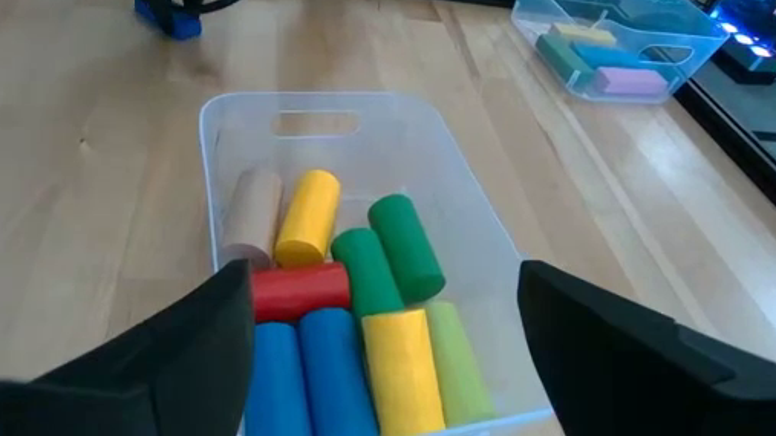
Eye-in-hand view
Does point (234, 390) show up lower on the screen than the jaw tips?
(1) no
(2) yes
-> (2) yes
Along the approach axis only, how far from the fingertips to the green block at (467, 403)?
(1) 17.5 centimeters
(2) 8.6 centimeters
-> (2) 8.6 centimeters
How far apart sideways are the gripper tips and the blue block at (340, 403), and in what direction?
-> 1.2 centimeters to the left
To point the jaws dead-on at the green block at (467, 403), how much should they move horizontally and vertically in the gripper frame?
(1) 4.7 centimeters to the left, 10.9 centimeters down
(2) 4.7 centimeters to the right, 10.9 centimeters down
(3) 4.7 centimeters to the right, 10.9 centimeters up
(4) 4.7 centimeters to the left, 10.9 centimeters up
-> (2) 4.7 centimeters to the right, 10.9 centimeters down
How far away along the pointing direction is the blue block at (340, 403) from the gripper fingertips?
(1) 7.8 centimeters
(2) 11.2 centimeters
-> (1) 7.8 centimeters
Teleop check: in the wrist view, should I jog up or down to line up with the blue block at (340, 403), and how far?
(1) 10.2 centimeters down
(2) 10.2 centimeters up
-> (1) 10.2 centimeters down
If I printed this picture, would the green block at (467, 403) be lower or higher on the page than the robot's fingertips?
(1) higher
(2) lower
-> (2) lower
